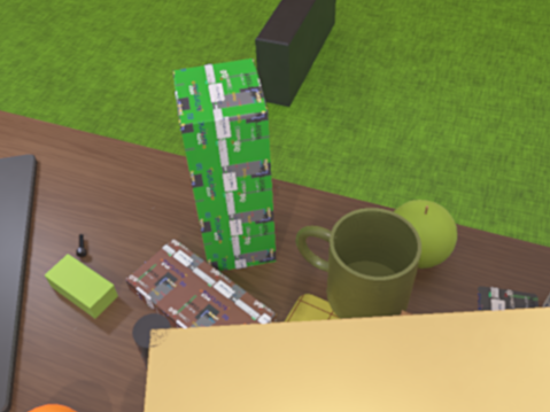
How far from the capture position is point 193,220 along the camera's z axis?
66.7 cm

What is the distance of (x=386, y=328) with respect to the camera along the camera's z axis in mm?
243

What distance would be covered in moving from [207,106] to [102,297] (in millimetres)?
228

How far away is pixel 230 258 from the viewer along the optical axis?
1.997 ft

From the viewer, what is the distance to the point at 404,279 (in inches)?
20.54

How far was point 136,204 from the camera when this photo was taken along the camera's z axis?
685 mm

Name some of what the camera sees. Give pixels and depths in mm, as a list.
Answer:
- block [82, 286]: 591 mm
- box [194, 292]: 583 mm
- mug [370, 255]: 611 mm

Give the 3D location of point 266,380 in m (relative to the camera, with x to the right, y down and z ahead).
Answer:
(-0.003, 0.066, 0.230)

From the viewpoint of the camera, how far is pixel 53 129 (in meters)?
0.775

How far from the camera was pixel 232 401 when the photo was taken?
0.225 metres

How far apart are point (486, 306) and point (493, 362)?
1.225ft

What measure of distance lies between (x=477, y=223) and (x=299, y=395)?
1331 millimetres

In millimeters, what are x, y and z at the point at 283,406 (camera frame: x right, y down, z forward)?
(3, 73, 224)

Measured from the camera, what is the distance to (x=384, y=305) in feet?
1.780

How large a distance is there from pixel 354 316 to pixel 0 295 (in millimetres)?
348
